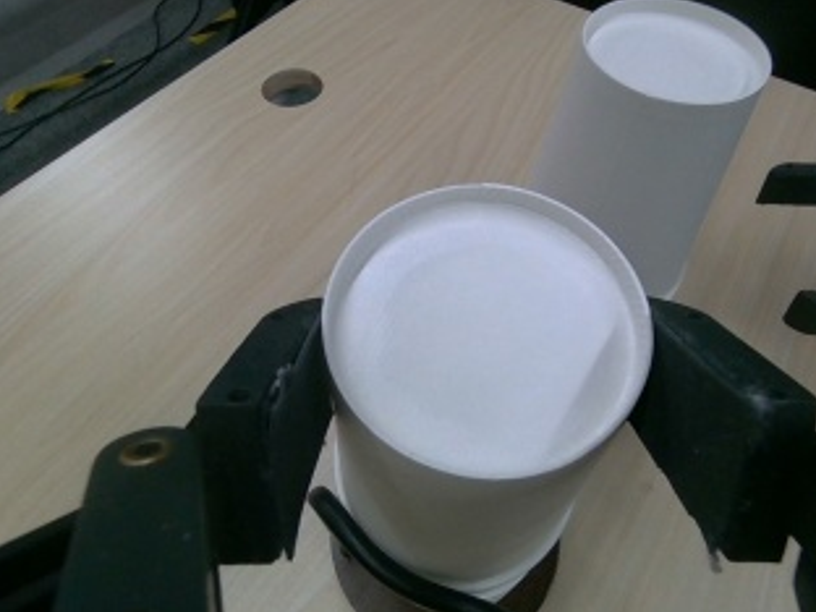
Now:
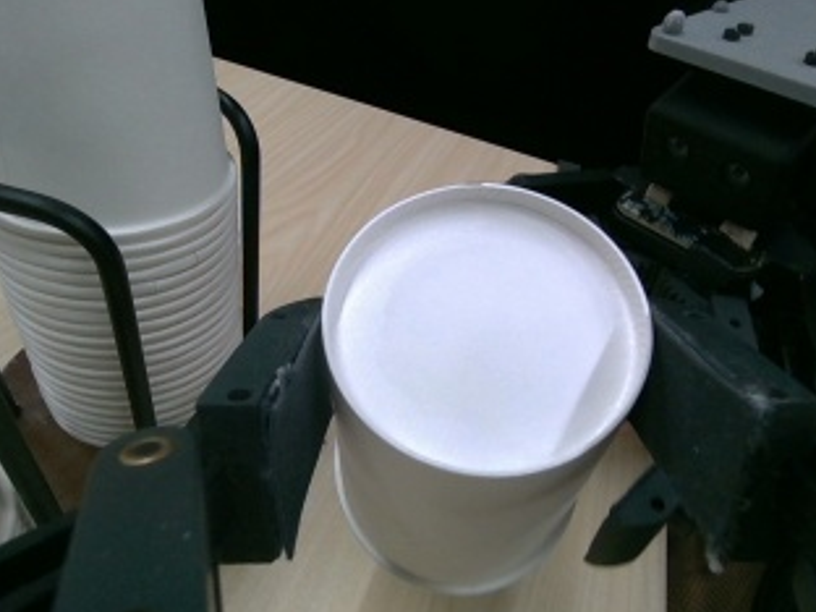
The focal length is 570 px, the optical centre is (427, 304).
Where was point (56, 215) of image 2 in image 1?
hidden
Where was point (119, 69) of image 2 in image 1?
[679, 226]
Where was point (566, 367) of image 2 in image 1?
moved
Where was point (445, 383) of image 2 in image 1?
moved
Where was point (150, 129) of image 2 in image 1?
[676, 254]
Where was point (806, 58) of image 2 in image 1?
out of view
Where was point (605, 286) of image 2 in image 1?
moved
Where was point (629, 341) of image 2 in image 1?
moved
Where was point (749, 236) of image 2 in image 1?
out of view
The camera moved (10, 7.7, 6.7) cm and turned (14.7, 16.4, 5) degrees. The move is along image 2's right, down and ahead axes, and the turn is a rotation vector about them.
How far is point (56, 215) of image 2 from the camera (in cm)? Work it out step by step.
Match in image 1: hidden, so can't triangulate
Depth ≈ 13.0 cm
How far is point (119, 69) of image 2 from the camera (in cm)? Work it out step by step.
Match in image 1: (679, 226)
Lens distortion: small
Corrected for the turn = (679, 226) rotated by (-14.7, -16.4, -5) degrees = (499, 361)
Shift in x = 499 - 119 = 380 px
Pixels from centre = 499 - 427 = 72 px
Depth = (focal length × move right - pixels from centre × move ahead) / shift = (570 × 10 - 72 × 6.7) / 380 = (5700 - 482.4) / 380 = 5217.6 / 380 = 13.7 cm
